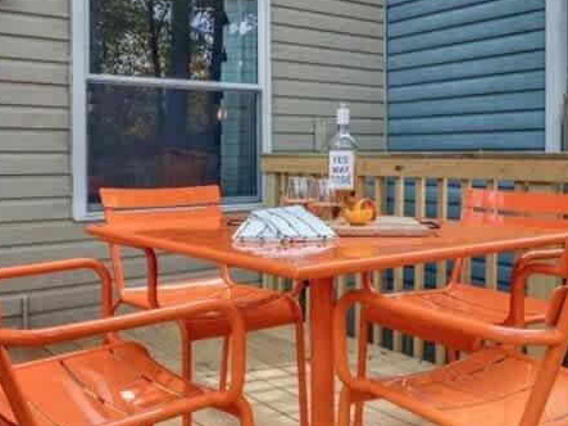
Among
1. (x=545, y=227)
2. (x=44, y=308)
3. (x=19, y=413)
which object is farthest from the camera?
(x=44, y=308)

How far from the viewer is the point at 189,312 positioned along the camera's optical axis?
54.1 inches

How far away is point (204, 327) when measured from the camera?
2.26 m

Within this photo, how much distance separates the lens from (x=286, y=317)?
226 centimetres

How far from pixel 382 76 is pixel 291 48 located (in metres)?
0.84

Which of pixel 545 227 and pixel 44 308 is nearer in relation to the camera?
pixel 545 227

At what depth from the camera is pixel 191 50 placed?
4.10m

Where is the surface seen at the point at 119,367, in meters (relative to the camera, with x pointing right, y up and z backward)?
(-0.40, -0.37, -1.74)

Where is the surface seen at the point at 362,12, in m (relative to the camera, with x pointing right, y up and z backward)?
(0.53, 1.41, -4.87)

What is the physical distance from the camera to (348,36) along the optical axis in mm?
4808

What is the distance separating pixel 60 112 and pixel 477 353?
2.60 m

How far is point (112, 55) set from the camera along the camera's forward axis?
380 cm

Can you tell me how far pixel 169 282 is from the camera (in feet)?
13.4

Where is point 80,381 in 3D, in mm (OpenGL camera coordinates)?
(-473, -382, -1647)

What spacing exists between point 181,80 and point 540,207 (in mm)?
2319

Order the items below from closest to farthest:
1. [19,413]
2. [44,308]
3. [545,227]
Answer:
[19,413] < [545,227] < [44,308]

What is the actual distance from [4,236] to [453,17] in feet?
9.94

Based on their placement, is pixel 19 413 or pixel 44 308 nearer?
pixel 19 413

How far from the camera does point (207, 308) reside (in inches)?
56.6

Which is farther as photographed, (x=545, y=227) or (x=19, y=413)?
(x=545, y=227)

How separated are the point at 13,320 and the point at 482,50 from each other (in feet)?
10.3

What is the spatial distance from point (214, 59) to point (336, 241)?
2.74 meters

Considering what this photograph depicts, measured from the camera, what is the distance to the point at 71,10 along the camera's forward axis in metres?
3.59
